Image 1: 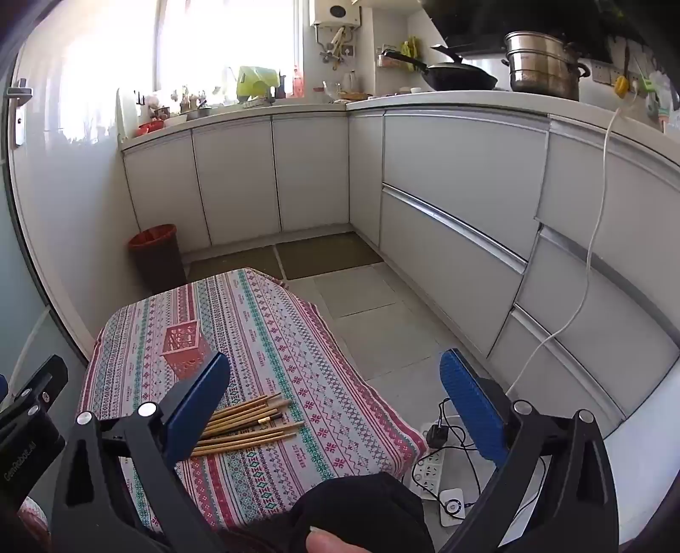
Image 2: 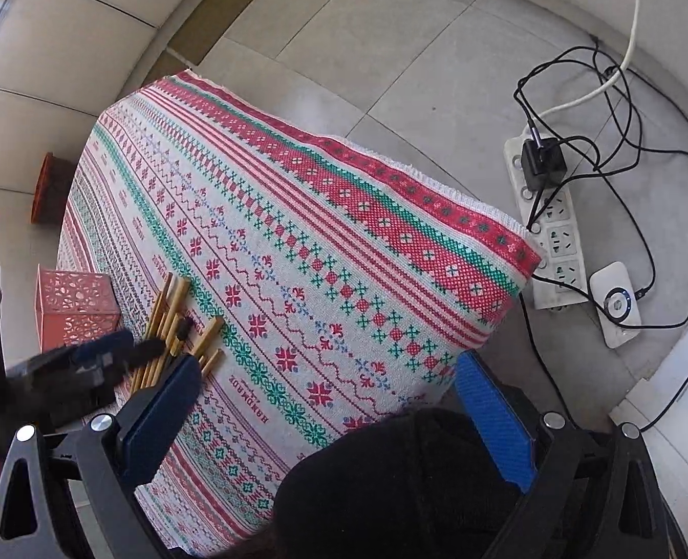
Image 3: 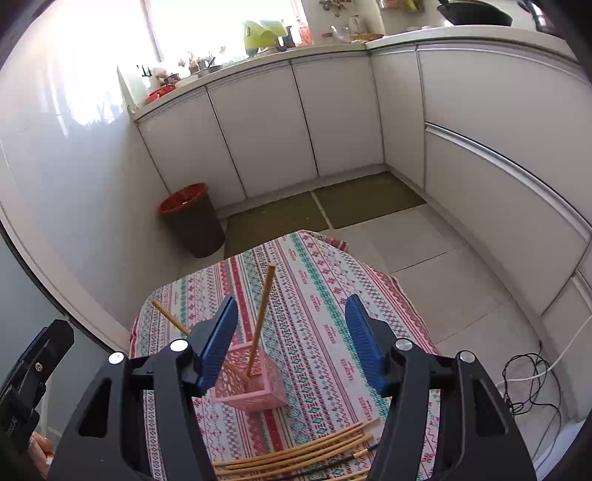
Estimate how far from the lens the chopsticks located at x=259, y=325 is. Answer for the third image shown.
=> 9.9 in.
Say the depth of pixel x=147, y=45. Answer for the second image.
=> 29.6 in.
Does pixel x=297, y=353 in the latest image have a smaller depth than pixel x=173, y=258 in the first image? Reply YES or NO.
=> YES.
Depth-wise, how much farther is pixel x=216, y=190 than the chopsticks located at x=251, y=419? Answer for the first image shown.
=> 32.3 in.
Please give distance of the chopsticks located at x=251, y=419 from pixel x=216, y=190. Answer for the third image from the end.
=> 46.0 in.
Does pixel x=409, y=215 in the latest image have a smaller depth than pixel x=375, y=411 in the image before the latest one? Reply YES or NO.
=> NO.
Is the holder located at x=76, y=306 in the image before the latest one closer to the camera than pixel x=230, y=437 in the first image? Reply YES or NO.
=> YES.
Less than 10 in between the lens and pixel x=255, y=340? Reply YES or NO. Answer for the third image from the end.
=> NO.
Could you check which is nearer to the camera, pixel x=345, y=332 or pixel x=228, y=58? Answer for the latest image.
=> Pixel x=345, y=332.
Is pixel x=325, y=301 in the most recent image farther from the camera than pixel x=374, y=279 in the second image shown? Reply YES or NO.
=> YES.
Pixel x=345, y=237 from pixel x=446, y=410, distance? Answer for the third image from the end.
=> 44.9 in.
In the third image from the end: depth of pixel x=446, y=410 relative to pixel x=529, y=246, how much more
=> 6.3 in.
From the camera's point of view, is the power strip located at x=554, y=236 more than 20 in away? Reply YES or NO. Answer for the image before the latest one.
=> NO.
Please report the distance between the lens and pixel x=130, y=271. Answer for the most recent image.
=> 26.3 in.
